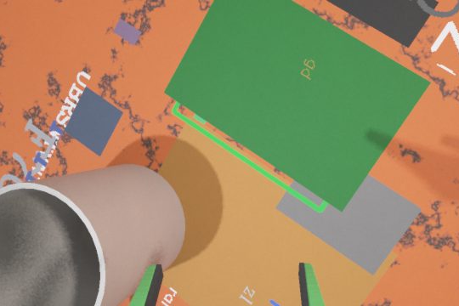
Operator: distance left right from fingers to the mug? [centimeters] Number only. Count right as positive.
Robot: -13.4
Operator: how far ahead along the gripper direction is the spot at pixel 316,186
[centimeters] Number only.
Robot: 12.7
Operator: Relative to my gripper, is the spot at pixel 23,155 on the left or the right?
Robot: left
